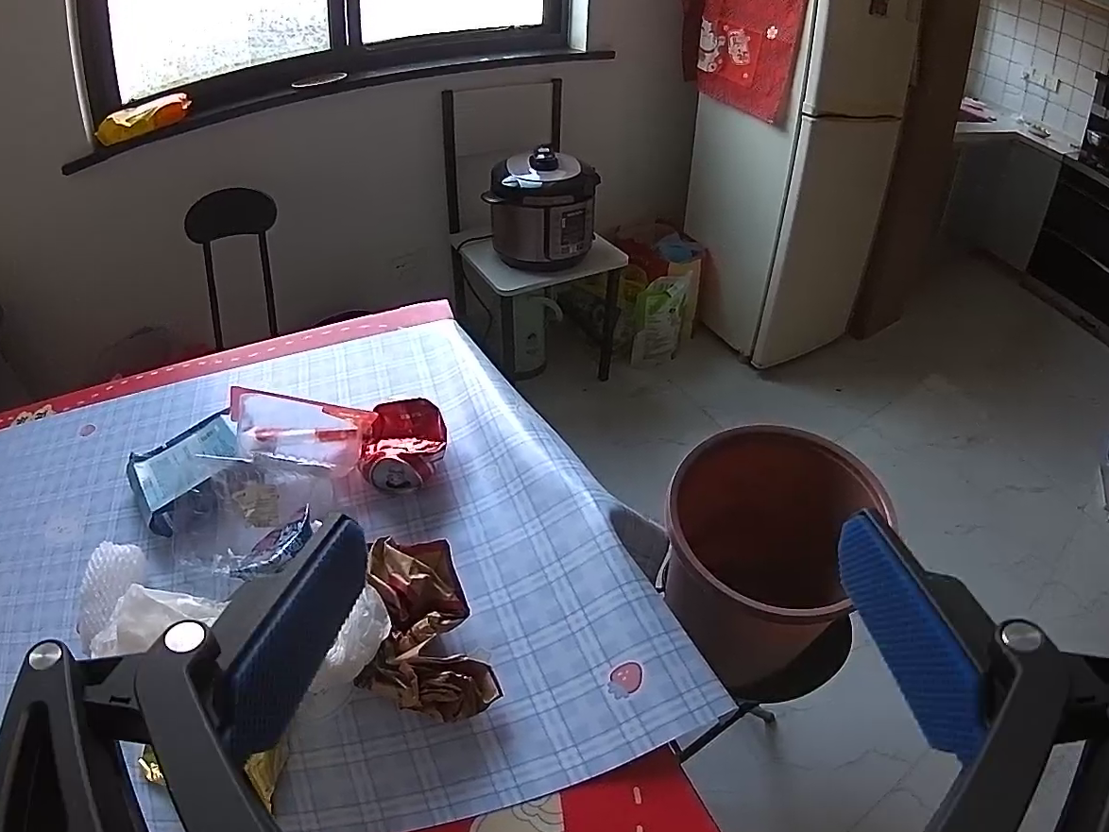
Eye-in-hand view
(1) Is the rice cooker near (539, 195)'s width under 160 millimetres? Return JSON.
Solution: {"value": false}
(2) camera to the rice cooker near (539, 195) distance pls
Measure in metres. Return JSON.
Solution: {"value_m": 1.344}
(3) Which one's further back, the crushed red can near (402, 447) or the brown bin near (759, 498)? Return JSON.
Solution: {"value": "brown bin"}
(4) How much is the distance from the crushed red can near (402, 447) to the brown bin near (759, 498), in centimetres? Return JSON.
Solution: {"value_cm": 43.8}
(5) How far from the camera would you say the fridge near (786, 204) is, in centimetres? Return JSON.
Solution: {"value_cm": 153.7}
